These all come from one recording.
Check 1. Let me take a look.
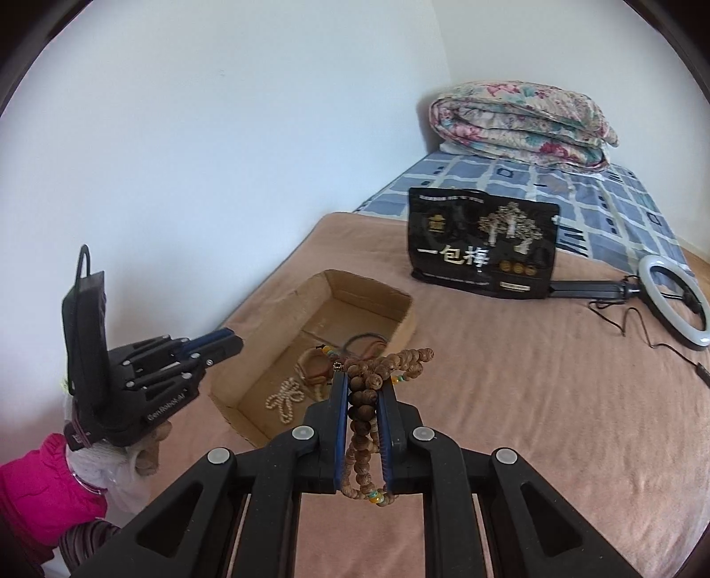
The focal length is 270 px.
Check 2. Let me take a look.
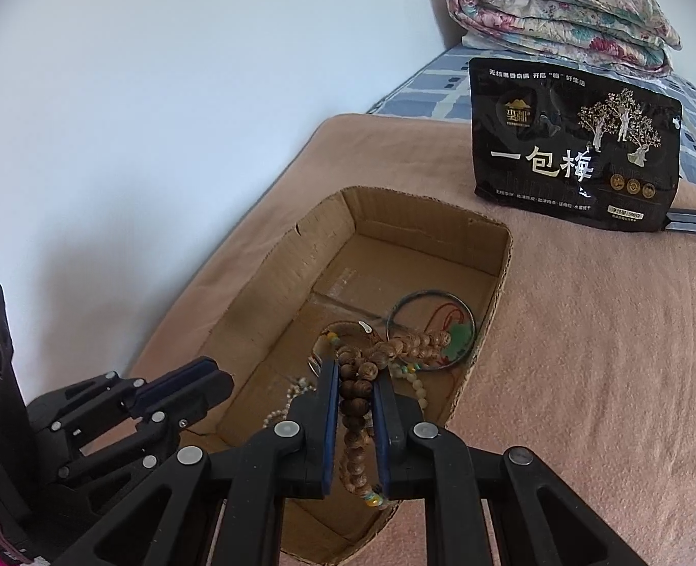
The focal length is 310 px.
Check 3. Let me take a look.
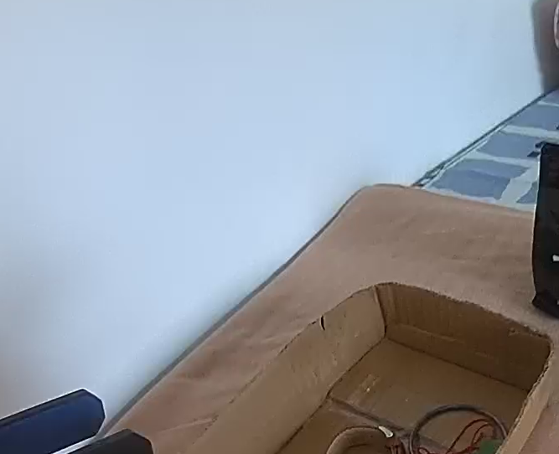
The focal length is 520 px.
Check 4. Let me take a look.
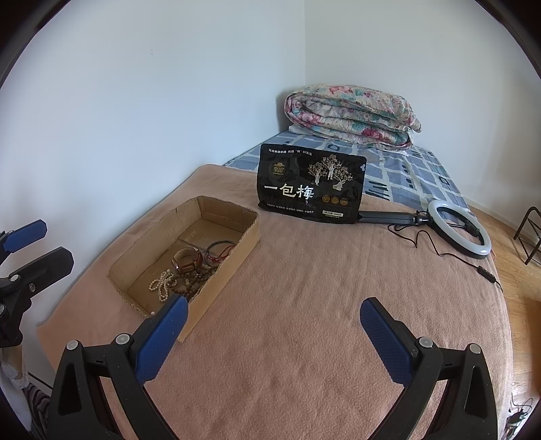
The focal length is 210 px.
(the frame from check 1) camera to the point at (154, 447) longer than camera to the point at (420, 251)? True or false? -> false
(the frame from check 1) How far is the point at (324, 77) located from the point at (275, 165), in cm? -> 28.2 cm
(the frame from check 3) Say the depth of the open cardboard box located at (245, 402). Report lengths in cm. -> 34.9 cm
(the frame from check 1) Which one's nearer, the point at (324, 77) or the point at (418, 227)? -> the point at (418, 227)
